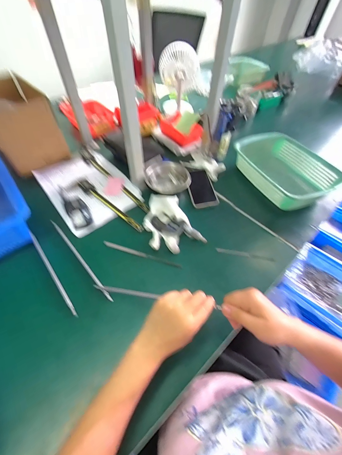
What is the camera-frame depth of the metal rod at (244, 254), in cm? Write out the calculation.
Opposite edges: (215, 249), (273, 259)
Real size across the view ≈ 14.4 cm
Size in the image = √((273 − 215)² + (259 − 249)²) = 59 px
Focal length ≈ 200 px
Distance from the camera = focal length × real size ÷ size in the image = 200 × 14.4 ÷ 59 = 48.8 cm
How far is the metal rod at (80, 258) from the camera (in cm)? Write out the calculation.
Opposite edges: (50, 220), (111, 302)
Real size across the view ≈ 24.0 cm
Size in the image = √((111 − 50)² + (302 − 220)²) = 102 px
Distance from the camera = focal length × real size ÷ size in the image = 200 × 24.0 ÷ 102 = 47.1 cm
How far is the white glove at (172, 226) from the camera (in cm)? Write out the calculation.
Opposite edges: (149, 242), (207, 242)
Real size across the view ≈ 15.4 cm
Size in the image = 207 − 149 = 58 px
Distance from the camera = focal length × real size ÷ size in the image = 200 × 15.4 ÷ 58 = 53.1 cm
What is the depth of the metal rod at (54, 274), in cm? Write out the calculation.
Opposite edges: (29, 231), (76, 317)
Real size across the view ≈ 22.3 cm
Size in the image = √((76 − 29)² + (317 − 231)²) = 98 px
Distance from the camera = focal length × real size ÷ size in the image = 200 × 22.3 ÷ 98 = 45.5 cm
